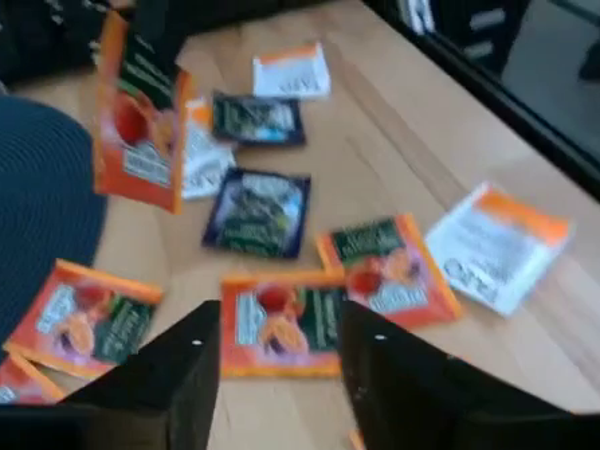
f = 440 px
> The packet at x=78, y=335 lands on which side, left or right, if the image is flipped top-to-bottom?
left
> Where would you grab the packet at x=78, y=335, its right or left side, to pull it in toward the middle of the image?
right
